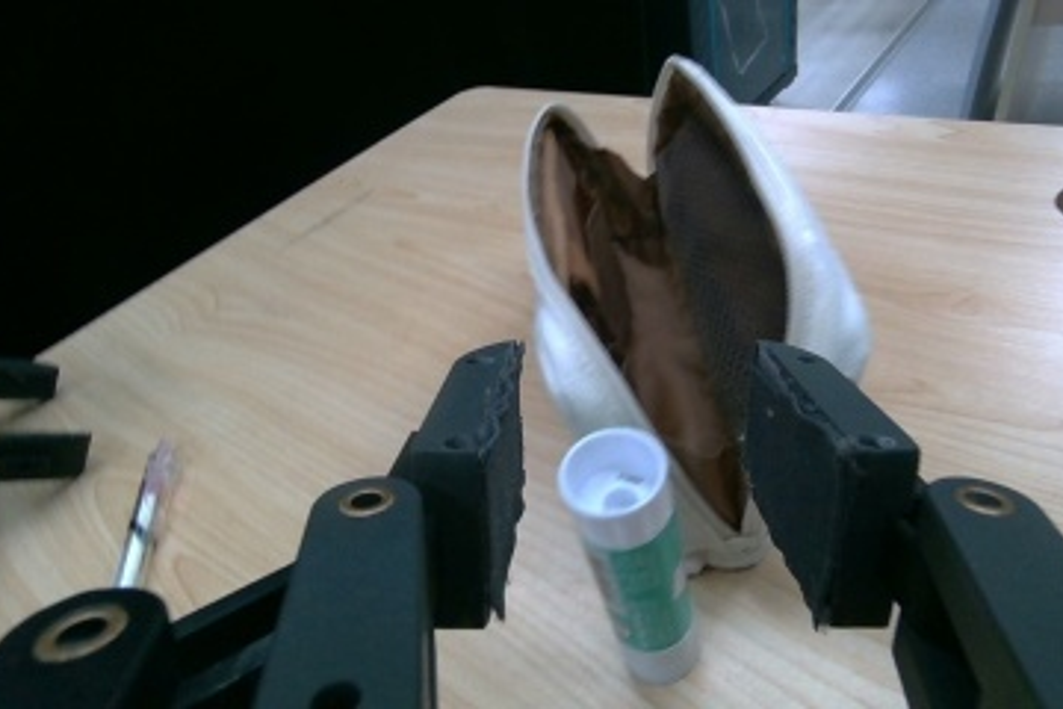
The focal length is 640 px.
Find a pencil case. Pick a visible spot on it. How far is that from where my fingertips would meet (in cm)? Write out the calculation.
Where the fingertips would meet: at (634, 391), depth ≈ 11.2 cm
Pencil case: at (686, 267), depth ≈ 27.0 cm
Ahead = object depth - fingertip depth = 27.0 - 11.2 = 15.8 cm
Right of the fingertips ≈ 3.4 cm
Down from the fingertips ≈ -4.3 cm
Total distance = √(ahead² + right² + down²) = √(15.8² + 3.4² + (-4.3)²) = 16.7 cm
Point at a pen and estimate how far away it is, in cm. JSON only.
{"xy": [160, 465], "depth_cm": 31.6}
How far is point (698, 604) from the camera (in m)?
0.218
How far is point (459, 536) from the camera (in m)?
0.073
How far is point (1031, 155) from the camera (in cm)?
37.1
